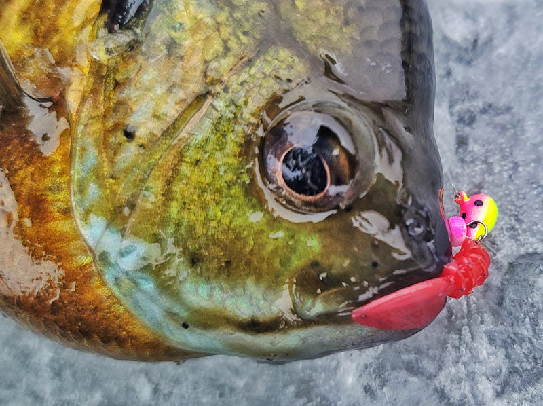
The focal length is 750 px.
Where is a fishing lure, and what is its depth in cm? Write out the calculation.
Pixel: (448, 281)
Edge pixels: (386, 328), (496, 205)
Size in the image = √((496 - 386)² + (328 - 205)²) = 165 px
Real size ≈ 1.9 cm
Distance = focal length · real size / size in the image = 750 · 1.9 / 165 = 8.6 cm
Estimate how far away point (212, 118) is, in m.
0.09
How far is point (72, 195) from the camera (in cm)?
9.4
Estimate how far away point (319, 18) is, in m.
0.09
